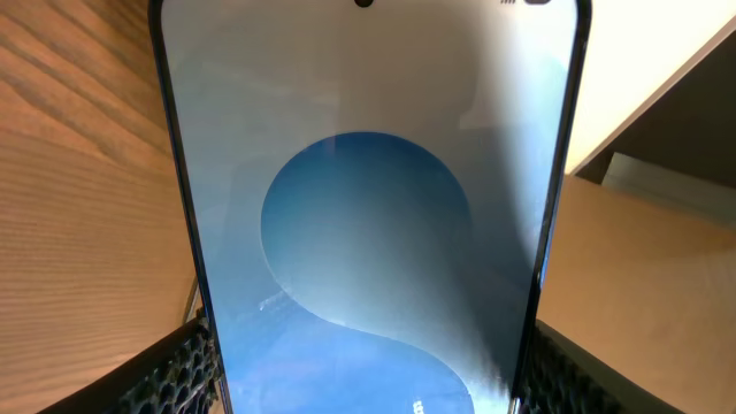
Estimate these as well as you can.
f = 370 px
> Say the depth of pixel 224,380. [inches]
Somewhere near 3.6 in.
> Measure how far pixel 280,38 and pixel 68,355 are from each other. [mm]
About 318 mm, straight-line.
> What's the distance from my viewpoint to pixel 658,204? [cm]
That's 78.9 cm.
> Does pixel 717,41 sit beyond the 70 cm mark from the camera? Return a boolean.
False
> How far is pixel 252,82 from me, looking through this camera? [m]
Its depth is about 0.067 m.
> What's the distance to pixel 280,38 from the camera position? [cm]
It's roughly 6.5 cm from the lens.
